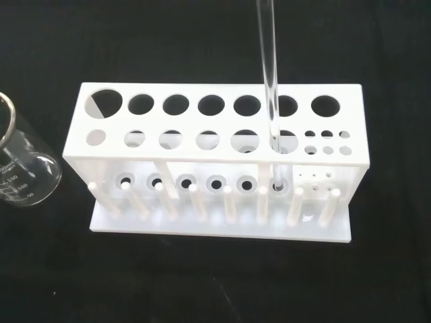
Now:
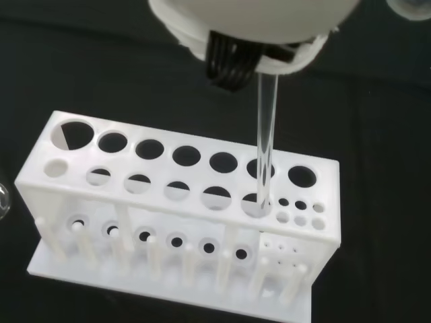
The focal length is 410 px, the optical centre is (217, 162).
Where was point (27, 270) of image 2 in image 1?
[90, 228]
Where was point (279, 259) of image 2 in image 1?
[314, 186]
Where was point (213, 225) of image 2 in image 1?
[248, 164]
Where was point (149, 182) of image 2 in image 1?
[180, 135]
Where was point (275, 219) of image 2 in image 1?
[303, 152]
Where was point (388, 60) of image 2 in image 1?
out of view
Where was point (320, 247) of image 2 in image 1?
[351, 170]
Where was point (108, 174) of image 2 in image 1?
[143, 135]
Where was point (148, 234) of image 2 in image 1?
[189, 181]
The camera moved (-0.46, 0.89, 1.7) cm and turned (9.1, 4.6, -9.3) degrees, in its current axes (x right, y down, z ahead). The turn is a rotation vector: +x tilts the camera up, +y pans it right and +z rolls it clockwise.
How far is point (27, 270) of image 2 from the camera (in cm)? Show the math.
In image 1: (90, 228)
Lens distortion: small
Without the rotation = (90, 228) rotated by (-9.1, -4.6, 9.3) degrees = (32, 274)
Disparity in x = 32 - 27 = 5 px, too small to triangulate
Depth ≈ 33.2 cm
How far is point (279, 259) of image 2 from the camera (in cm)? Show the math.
In image 1: (314, 186)
Lens distortion: small
Without the rotation = (314, 186) rotated by (-9.1, -4.6, 9.3) degrees = (271, 264)
Disparity in x = 271 - 279 = -8 px, too small to triangulate
Depth ≈ 33.9 cm
